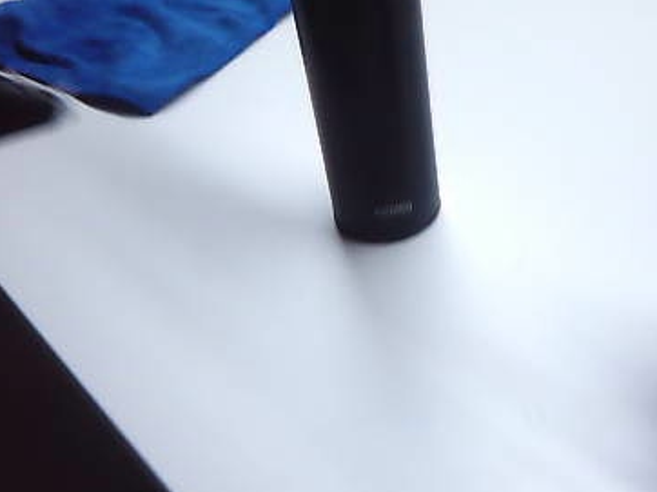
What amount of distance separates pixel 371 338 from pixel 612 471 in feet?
0.44

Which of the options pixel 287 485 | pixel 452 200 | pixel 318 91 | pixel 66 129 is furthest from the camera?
pixel 66 129

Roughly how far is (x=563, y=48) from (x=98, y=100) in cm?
35.7

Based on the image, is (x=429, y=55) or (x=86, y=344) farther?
(x=429, y=55)

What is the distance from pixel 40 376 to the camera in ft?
1.50

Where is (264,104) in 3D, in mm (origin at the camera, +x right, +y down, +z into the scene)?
(-47, -104, 612)

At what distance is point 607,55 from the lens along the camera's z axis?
1.935 ft

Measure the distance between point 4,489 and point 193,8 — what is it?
2.914 feet

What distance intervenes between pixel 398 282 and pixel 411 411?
86 millimetres

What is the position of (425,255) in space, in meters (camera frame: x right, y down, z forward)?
(0.055, 0.005, 0.464)

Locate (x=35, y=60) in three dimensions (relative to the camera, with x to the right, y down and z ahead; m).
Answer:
(-0.239, -0.153, 0.704)

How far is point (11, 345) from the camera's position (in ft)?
1.58

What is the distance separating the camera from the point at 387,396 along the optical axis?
1.296ft

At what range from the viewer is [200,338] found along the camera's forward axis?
44.5 centimetres

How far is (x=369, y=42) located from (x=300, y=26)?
0.133 feet

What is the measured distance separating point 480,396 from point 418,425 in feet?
0.11

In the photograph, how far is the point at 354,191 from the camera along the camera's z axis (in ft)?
1.51

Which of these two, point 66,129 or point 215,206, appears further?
point 66,129

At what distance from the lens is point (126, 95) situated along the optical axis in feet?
2.07

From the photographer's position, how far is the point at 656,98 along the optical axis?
0.54m

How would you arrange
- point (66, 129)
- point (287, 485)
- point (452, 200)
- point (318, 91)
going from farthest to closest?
point (66, 129)
point (452, 200)
point (318, 91)
point (287, 485)

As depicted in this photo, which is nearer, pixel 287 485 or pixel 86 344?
pixel 287 485

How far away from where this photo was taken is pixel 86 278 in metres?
0.50
